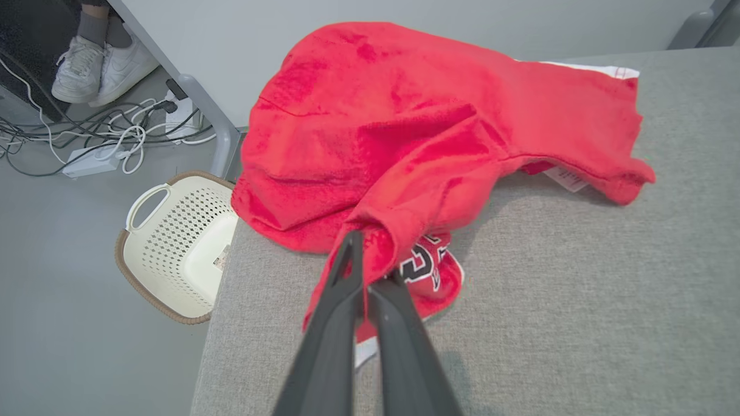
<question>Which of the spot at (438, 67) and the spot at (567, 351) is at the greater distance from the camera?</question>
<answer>spot at (438, 67)</answer>
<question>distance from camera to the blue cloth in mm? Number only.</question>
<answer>no blue cloth in this image</answer>
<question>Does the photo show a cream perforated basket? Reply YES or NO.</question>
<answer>YES</answer>
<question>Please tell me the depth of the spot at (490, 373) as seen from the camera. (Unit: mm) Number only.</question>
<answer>170</answer>
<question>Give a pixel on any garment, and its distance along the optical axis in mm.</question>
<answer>(409, 132), 190 mm</answer>
